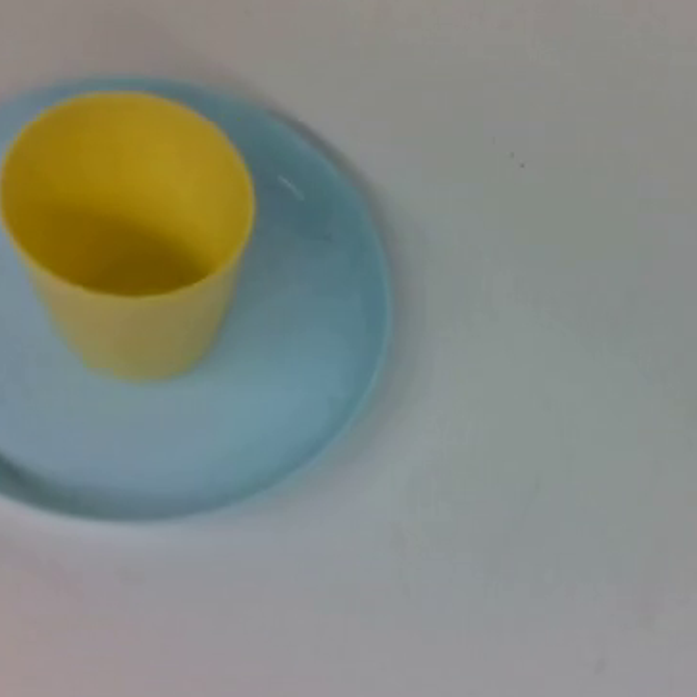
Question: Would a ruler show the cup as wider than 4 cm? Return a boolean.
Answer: True

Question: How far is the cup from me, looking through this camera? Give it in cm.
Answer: 43.5 cm

